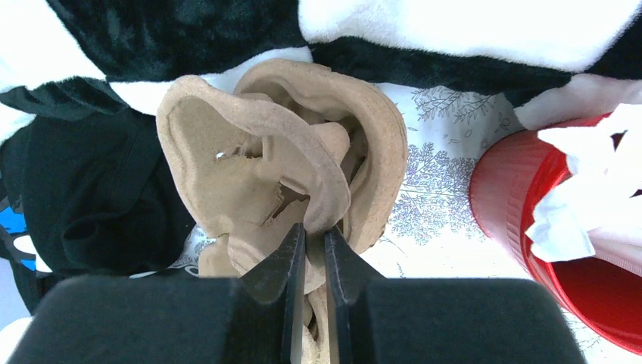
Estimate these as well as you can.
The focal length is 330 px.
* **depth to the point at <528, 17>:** 0.142 m
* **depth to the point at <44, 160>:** 0.307 m
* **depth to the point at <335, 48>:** 0.189 m
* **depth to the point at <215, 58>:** 0.188 m
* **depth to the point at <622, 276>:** 0.170 m
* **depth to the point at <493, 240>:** 0.255 m
